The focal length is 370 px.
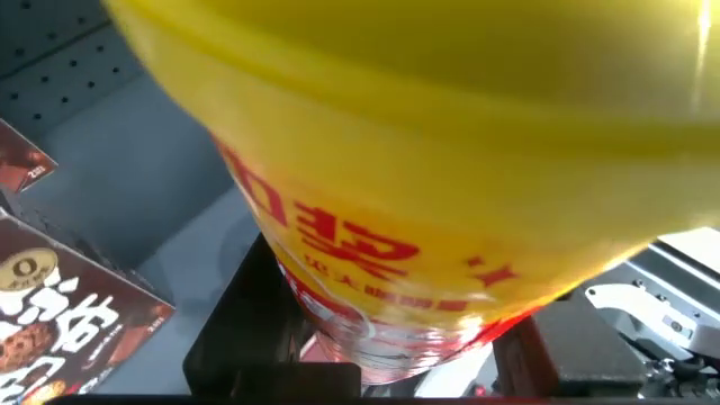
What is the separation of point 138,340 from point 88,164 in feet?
0.543

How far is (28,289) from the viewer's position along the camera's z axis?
0.484ft

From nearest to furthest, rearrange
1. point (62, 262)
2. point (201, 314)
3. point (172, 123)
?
point (62, 262)
point (201, 314)
point (172, 123)

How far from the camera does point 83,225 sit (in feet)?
0.917

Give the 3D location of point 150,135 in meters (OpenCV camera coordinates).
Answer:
(-0.183, -0.061, 0.323)

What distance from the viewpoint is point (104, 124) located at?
0.328m

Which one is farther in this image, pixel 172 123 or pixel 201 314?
pixel 172 123

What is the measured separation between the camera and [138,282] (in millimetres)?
213

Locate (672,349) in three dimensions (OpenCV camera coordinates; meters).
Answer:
(0.313, 0.145, 0.366)

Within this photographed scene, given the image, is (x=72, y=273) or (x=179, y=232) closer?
(x=72, y=273)

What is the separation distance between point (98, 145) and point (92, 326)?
19.1 centimetres

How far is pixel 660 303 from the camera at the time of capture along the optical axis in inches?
15.37

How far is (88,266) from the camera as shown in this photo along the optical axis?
0.548ft

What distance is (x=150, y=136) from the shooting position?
0.323 meters

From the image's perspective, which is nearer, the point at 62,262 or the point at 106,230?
the point at 62,262

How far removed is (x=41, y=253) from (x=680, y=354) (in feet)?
1.675

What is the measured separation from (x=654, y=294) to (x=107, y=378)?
1.675 ft

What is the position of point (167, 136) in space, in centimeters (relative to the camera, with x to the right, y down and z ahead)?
(-16.8, -6.0, 32.4)

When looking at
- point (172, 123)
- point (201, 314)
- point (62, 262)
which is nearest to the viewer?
point (62, 262)

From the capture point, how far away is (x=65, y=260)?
0.155 metres

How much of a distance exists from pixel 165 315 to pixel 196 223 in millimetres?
73

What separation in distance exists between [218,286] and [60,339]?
0.320 ft

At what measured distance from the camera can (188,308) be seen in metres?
0.254
